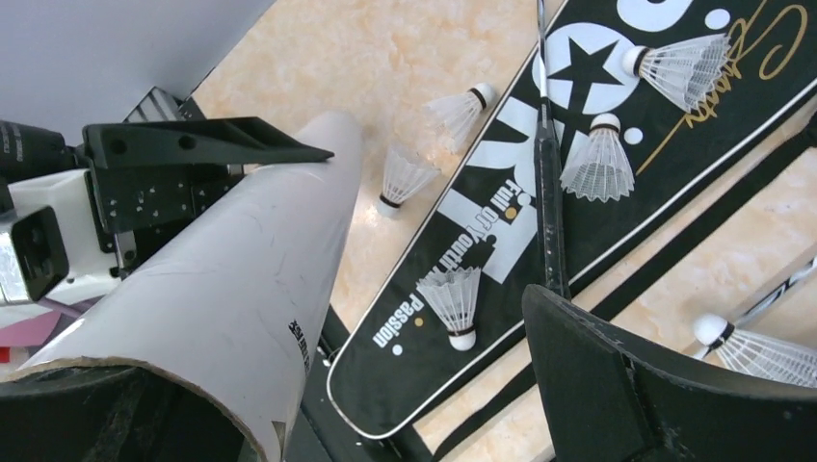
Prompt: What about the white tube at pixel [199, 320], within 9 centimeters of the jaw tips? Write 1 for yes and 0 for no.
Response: 1

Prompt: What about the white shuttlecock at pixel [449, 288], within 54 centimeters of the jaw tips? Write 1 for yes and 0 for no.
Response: 1

